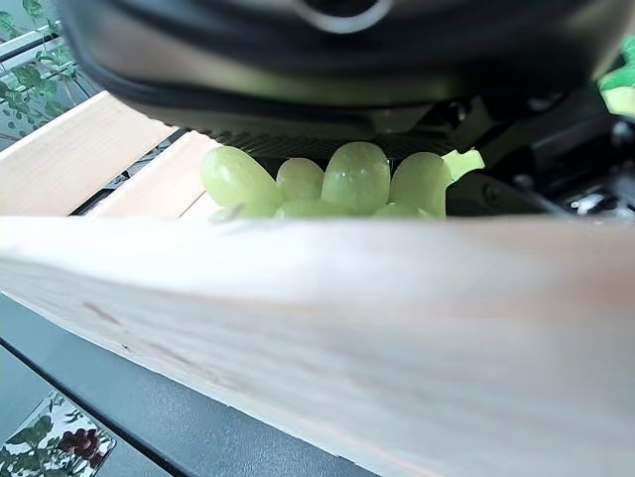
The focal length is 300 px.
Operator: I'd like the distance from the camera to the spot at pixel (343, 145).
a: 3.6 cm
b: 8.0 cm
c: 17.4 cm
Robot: b
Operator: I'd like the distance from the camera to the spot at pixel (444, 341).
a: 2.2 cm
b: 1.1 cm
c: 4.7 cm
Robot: c
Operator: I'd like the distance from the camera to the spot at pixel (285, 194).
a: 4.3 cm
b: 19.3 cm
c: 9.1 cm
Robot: c
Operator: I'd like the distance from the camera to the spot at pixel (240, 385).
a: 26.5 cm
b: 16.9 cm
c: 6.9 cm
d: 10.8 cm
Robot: d
